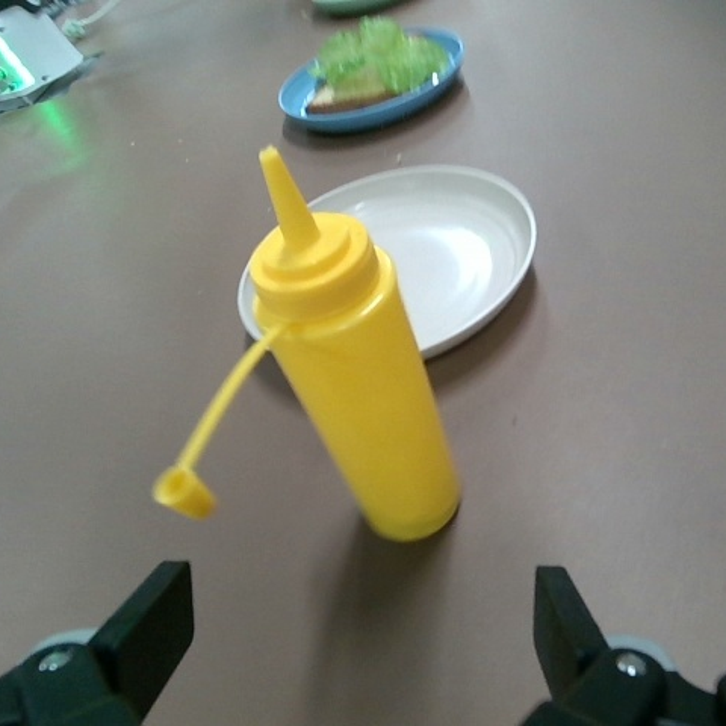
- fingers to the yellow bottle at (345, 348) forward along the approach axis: 2 centimetres
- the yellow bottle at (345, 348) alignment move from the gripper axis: left by 1 centimetre, up by 6 centimetres
